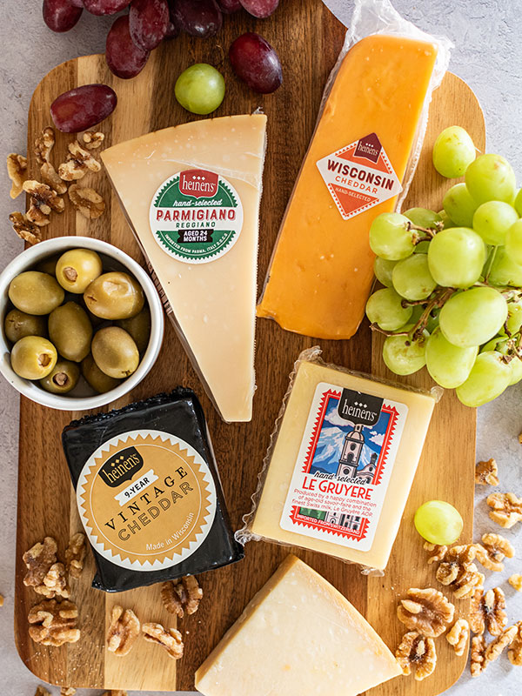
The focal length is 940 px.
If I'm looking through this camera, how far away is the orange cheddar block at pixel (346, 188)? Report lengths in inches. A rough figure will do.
16 inches

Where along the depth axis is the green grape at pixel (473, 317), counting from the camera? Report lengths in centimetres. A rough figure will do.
35 centimetres

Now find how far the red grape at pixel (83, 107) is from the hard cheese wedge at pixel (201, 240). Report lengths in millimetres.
77 millimetres

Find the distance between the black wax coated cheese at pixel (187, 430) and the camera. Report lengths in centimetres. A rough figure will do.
41 centimetres

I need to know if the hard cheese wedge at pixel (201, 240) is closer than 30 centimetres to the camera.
no

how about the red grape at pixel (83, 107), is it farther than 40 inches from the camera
no

